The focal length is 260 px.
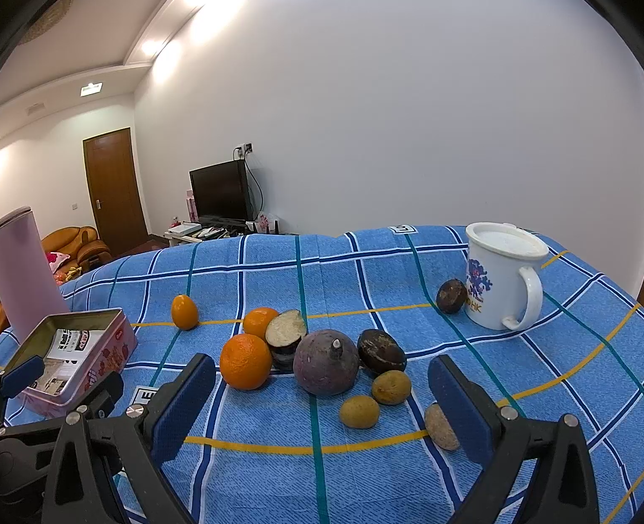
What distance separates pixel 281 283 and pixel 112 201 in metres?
4.455

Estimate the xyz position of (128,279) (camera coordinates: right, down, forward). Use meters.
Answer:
(-0.312, 0.021, 0.330)

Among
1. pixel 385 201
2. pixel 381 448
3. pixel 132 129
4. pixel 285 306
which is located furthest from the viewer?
pixel 132 129

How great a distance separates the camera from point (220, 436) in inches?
5.71

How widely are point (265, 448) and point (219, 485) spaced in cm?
4.4

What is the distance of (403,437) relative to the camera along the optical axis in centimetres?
14.2

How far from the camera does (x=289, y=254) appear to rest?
0.341 meters

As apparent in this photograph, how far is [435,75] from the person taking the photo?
0.872m

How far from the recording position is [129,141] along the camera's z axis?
3067 millimetres

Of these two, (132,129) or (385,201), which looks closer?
(385,201)

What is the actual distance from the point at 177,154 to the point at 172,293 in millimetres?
2772

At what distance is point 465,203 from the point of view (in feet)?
3.415

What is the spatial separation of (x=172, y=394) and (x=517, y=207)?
1.268m

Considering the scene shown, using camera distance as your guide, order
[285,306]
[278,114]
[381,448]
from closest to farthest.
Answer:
[381,448]
[285,306]
[278,114]

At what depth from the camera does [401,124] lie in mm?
1077

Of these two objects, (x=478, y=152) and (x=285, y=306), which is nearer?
(x=285, y=306)

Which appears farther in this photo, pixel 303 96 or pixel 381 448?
pixel 303 96

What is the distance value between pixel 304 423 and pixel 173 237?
93.50 inches

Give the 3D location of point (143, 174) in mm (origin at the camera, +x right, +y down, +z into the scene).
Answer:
(-2827, -1456, 3229)

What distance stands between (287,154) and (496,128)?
121.0cm

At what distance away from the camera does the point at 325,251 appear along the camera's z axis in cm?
34.1

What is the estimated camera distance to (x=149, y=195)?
3.295 metres

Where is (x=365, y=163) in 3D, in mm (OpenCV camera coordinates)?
(223, -515, 1270)
